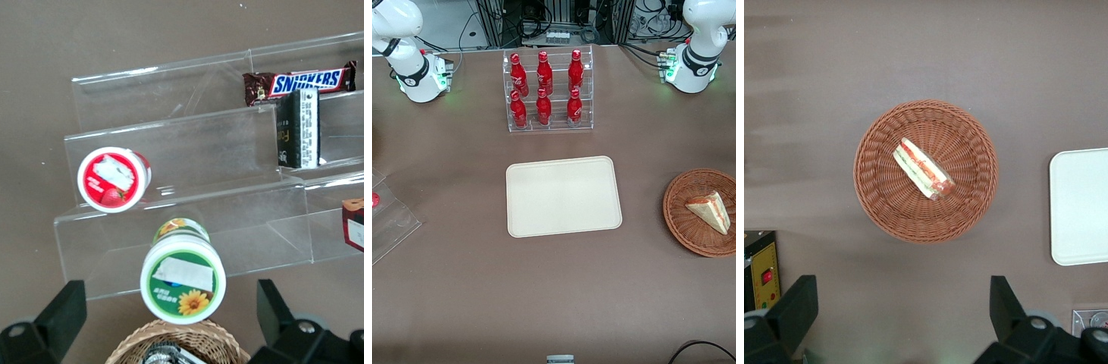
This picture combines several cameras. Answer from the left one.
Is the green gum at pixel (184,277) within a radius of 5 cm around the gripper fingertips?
yes
